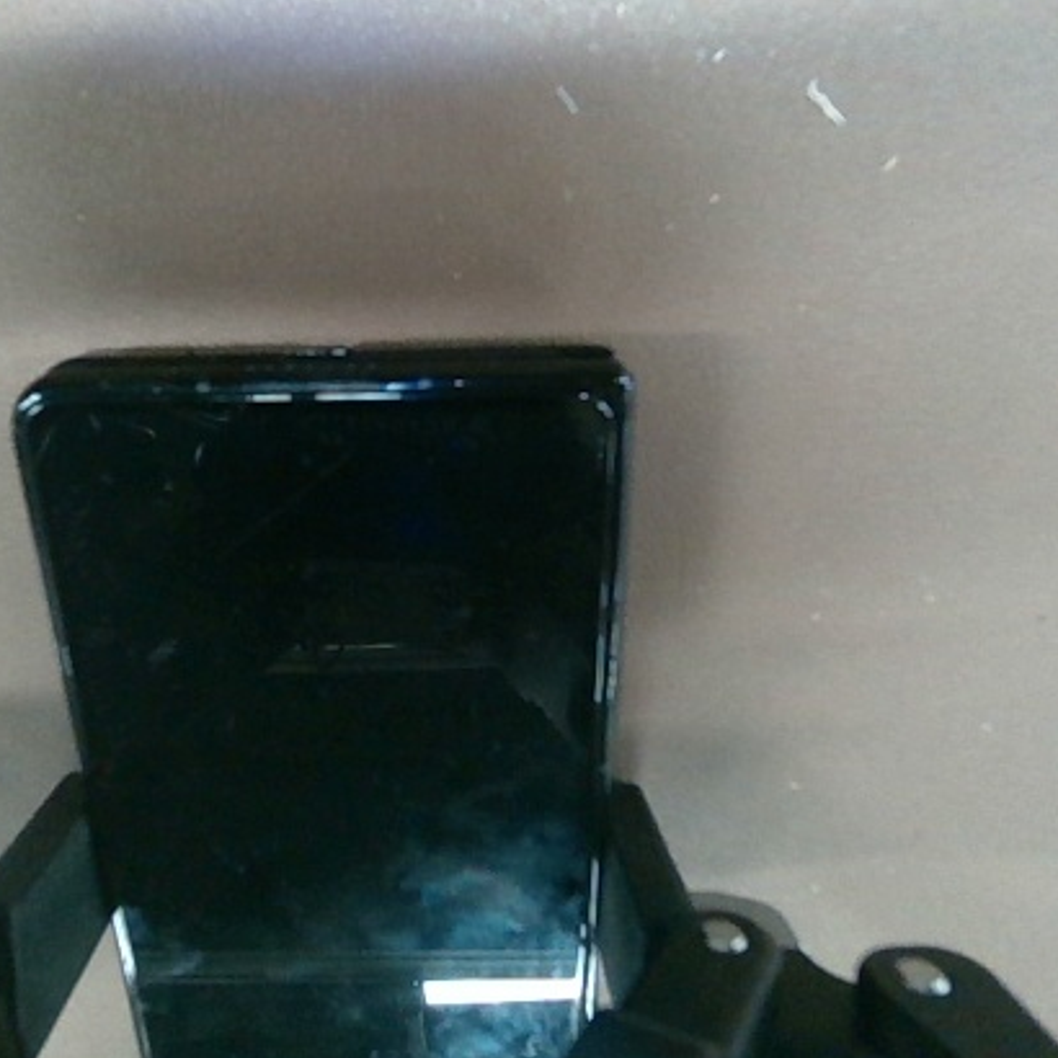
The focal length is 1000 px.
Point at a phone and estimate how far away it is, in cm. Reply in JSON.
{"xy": [331, 566], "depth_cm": 11.6}
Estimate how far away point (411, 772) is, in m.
0.127
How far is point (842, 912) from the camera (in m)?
0.155
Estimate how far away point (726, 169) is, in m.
0.114
